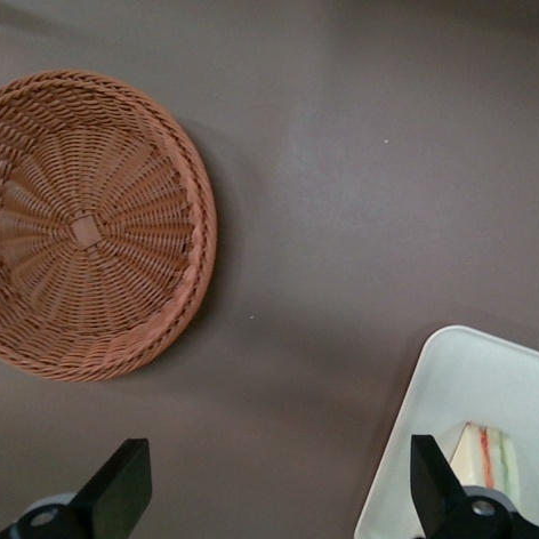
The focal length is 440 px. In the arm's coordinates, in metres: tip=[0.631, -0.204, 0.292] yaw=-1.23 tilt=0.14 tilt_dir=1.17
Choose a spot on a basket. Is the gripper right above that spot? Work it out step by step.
Basket: pixel (77, 225)
Spot straight below the gripper: (326, 310)
Gap right in the image ≈ -0.261 m
Gap up in the image ≈ 0.090 m
Image right, in the arm's axes = (cos(yaw), sin(yaw)) = (cos(-1.23), sin(-1.23)) = (0.334, -0.942)
Image up, in the arm's axes = (-sin(yaw), cos(yaw)) = (0.942, 0.334)
Move = gap right × image right + gap up × image up = -0.261 × (0.334, -0.942) + 0.090 × (0.942, 0.334) = (-0.002, 0.276) m
Goal = tip + move = (0.631, -0.204) + (-0.002, 0.276) = (0.629, 0.072) m
Distance to move = √((-0.002)² + 0.276²) = 0.276 m
Lined up (within 0.02 m)? 0.276 ≥ 0.02, so no
